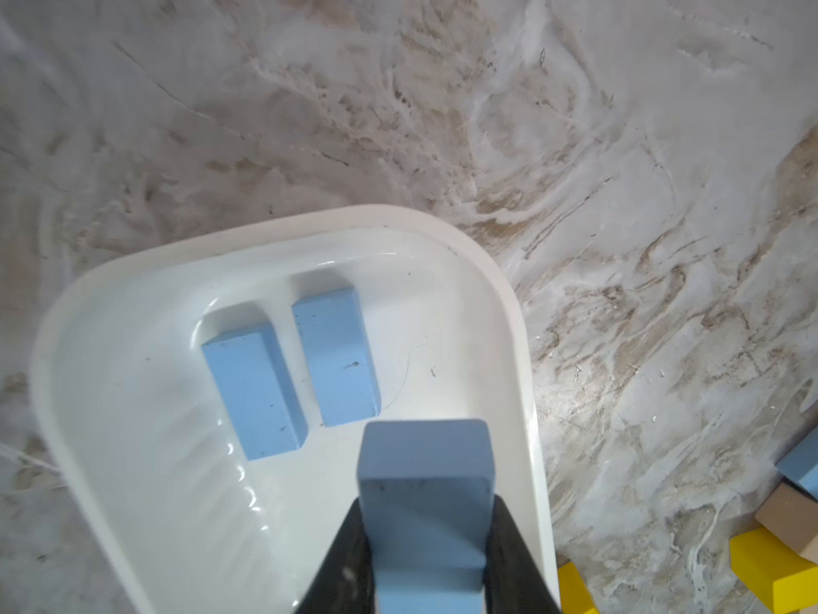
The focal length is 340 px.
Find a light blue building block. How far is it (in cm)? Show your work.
Location: (426, 474)
Endpoints: (363, 517), (491, 517)
Span in pixels = 491 - 363 = 128 px
True span ≈ 2.8 cm
Depth = focal length · true span / span in pixels = 340 · 2.8 / 128 = 7.4 cm
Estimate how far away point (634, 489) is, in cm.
21.9
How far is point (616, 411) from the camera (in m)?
0.203
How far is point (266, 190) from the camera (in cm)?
15.9
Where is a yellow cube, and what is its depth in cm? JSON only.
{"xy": [777, 574], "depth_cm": 21.0}
